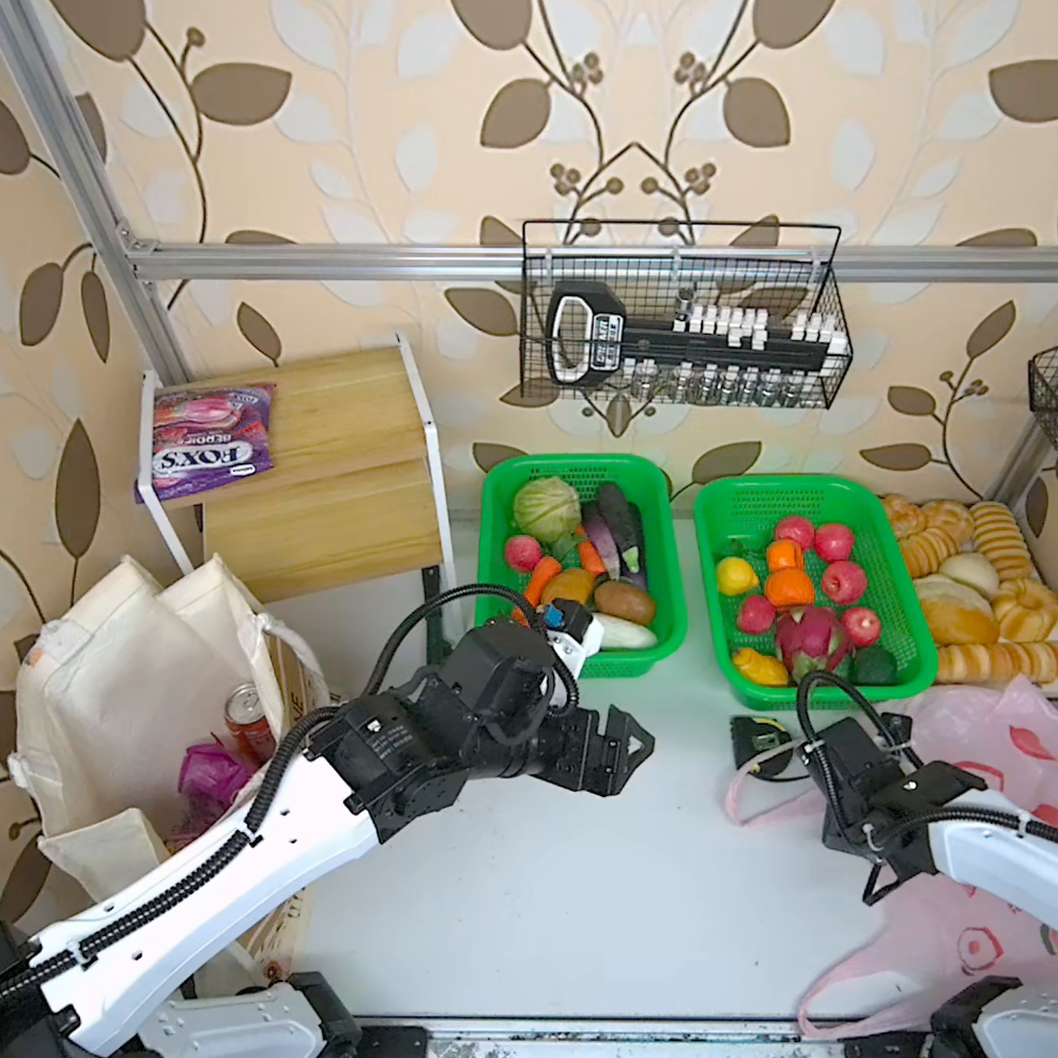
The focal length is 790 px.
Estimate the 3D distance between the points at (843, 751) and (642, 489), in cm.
57.0
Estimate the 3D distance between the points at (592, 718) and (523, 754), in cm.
6.0
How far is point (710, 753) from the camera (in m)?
0.961
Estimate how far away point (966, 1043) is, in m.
0.650
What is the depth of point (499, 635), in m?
0.528
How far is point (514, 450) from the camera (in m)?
1.169
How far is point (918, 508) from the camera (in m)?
1.177
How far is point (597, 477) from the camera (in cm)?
119.0
